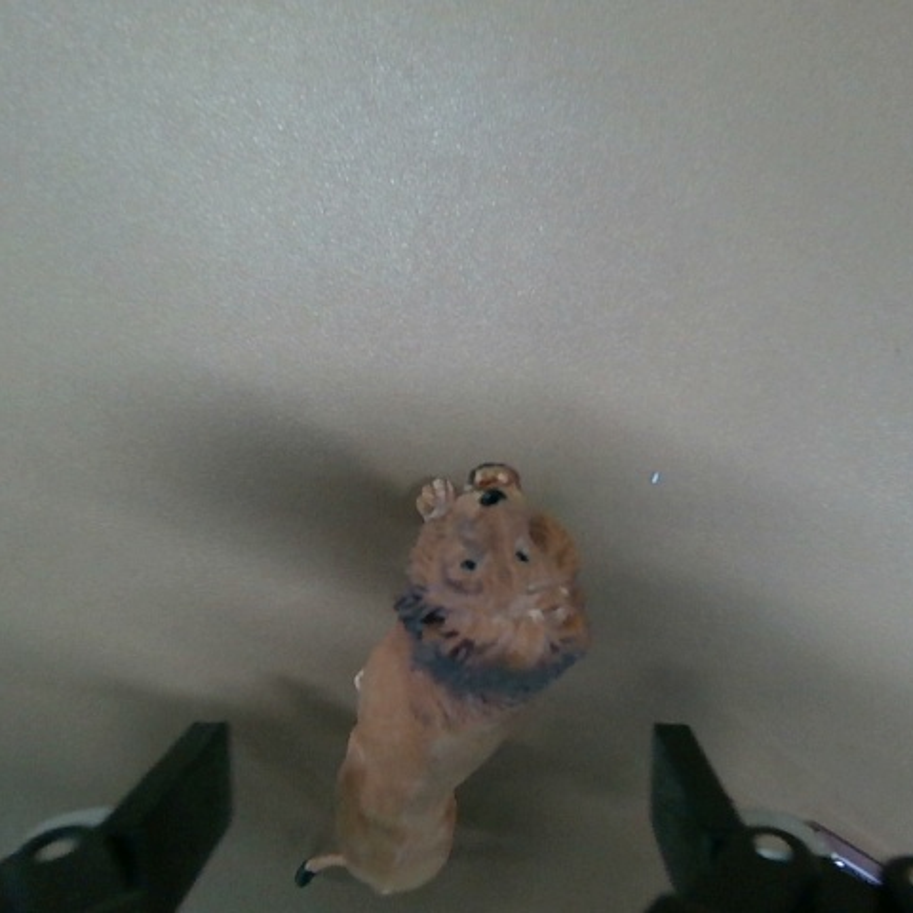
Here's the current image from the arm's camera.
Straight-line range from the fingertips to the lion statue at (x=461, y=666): 51 millimeters.
